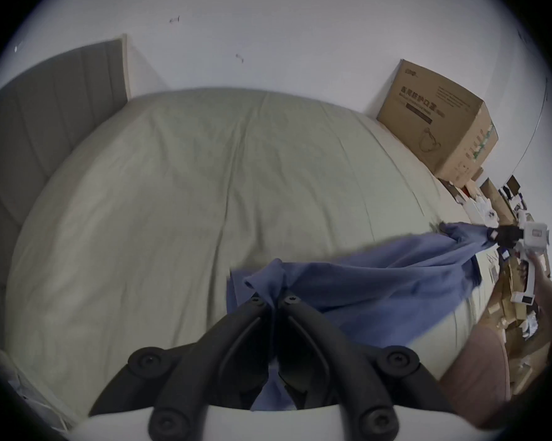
(1) Estimate depth: the spot at pixel 421,174. No need to be exact.
Solution: Approx. 56 cm
(2) Depth comparison between the spot at pixel 348,194 and the spot at pixel 408,132: which is farther?
Solution: The spot at pixel 408,132
(3) Which is closer: the spot at pixel 297,93, the spot at pixel 121,179?
Solution: The spot at pixel 121,179
(4) What is the depth value of the spot at pixel 370,226? No need to be exact.
Solution: Approx. 29 cm
(5) Guess how far the spot at pixel 207,190 is from the lens. No need to be exact.
Solution: Approx. 25 cm
